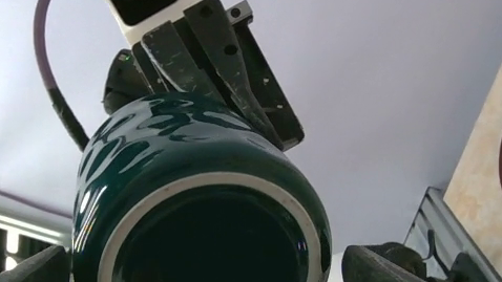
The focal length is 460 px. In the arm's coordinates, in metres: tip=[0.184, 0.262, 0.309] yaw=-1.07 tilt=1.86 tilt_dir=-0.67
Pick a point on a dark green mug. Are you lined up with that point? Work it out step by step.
Dark green mug: pixel (201, 237)
Going straight down, the gripper lands at: (272, 274)
Gap right in the picture ≈ 0.002 m
Gap up in the picture ≈ -0.015 m (measured parallel to the ground, though from here the point appears above the landing spot)
Picture right, in the arm's axes = (cos(yaw), sin(yaw)) = (cos(-1.07), sin(-1.07)) = (0.480, -0.877)
Picture up, in the arm's axes = (-sin(yaw), cos(yaw)) = (0.877, 0.480)
Move = gap right × picture right + gap up × picture up = 0.002 × (0.480, -0.877) + (-0.015) × (0.877, 0.480) = (-0.012, -0.009) m
Goal = tip + move = (0.184, 0.262) + (-0.012, -0.009) = (0.172, 0.253) m
Distance to move = √((-0.012)² + (-0.009)²) = 0.015 m
Lined up (within 0.02 m)? 0.015 < 0.02, so yes
